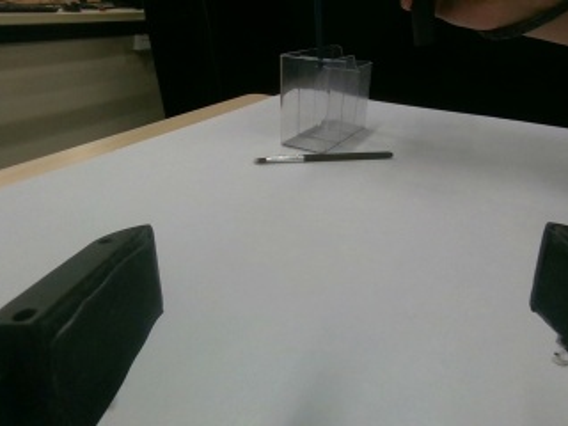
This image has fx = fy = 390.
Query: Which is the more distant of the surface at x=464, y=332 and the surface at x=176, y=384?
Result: the surface at x=464, y=332
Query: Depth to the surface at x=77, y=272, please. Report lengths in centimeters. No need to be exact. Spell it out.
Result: seven centimetres
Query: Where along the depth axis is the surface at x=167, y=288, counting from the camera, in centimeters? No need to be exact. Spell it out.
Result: twenty-four centimetres
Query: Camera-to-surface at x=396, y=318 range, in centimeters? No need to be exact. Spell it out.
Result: twenty-two centimetres
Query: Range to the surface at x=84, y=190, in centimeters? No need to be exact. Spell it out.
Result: thirty-five centimetres
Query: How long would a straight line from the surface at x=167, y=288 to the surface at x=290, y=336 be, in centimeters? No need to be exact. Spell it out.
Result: eight centimetres
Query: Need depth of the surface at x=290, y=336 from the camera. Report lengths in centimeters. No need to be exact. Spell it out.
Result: twenty-one centimetres
